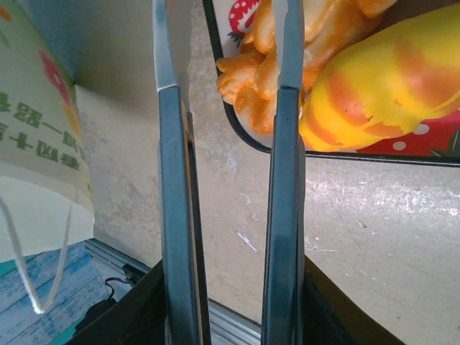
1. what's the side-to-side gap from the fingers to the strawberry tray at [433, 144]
right: 122 mm
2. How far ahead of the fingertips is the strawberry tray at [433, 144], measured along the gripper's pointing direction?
90 mm
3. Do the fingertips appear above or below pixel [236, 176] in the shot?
below
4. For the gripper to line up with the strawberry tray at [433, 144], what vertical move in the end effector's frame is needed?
up: 9 mm
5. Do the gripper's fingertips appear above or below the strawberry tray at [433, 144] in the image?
below
